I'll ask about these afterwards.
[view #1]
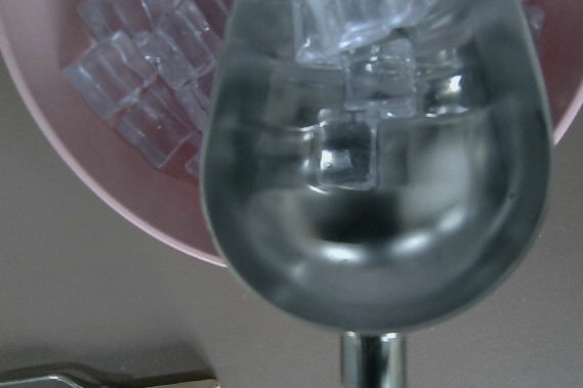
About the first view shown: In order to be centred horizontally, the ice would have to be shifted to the right.
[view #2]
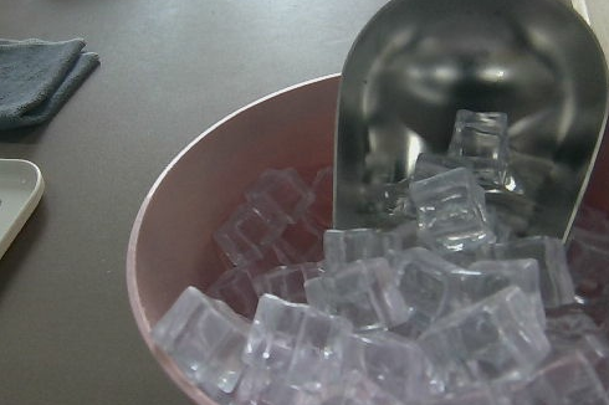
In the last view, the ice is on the right.
